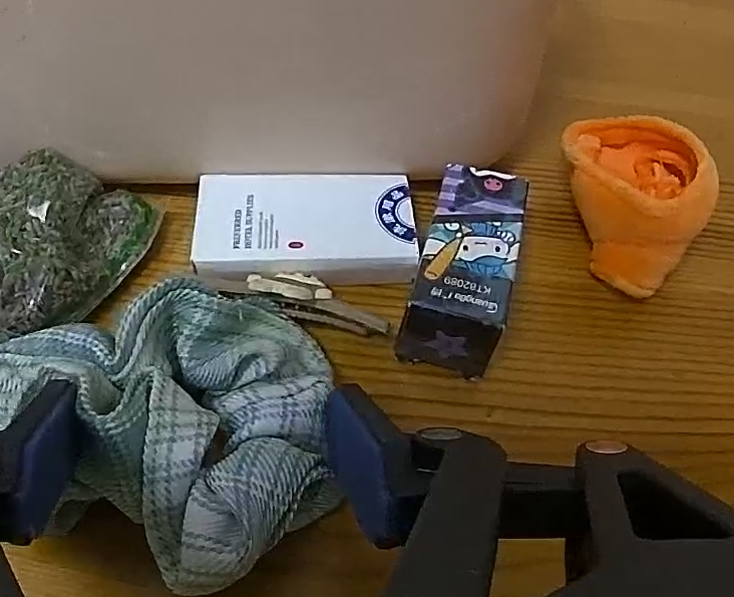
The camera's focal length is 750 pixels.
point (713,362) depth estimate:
19.8 cm
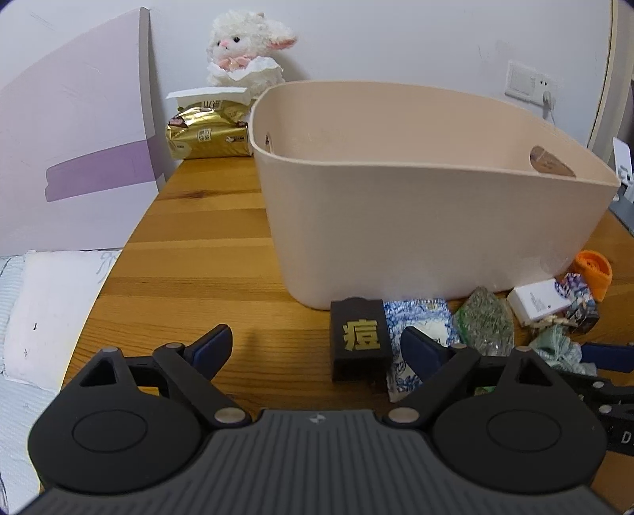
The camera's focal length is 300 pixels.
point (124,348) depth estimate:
18.2 cm
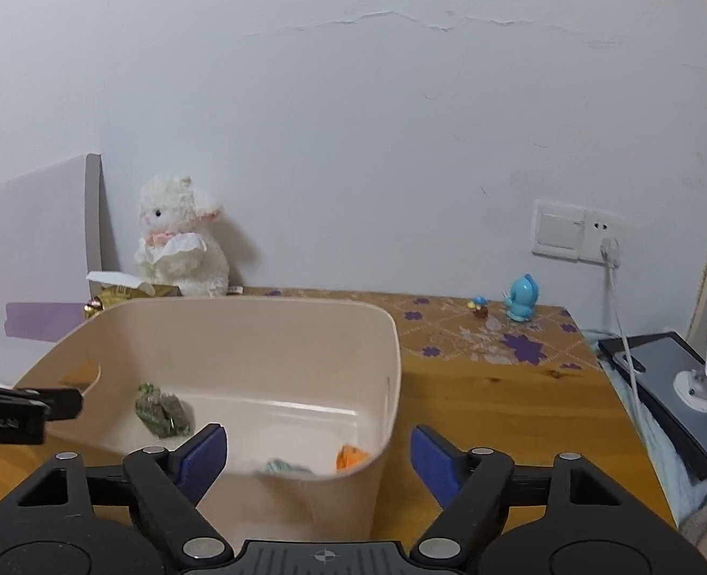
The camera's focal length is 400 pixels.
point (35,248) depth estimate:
66.0 cm
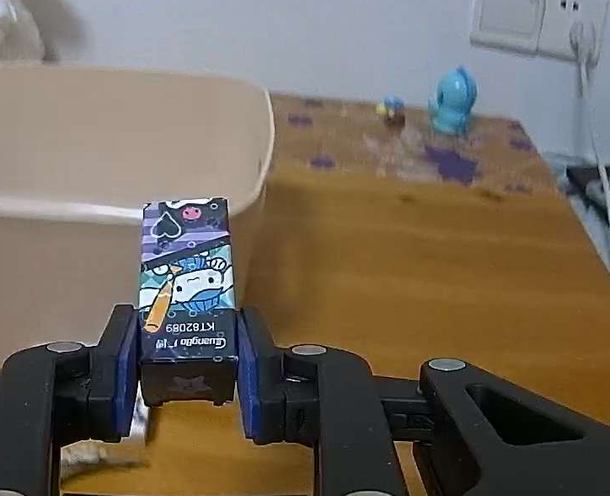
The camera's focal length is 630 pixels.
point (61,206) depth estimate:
46.6 cm
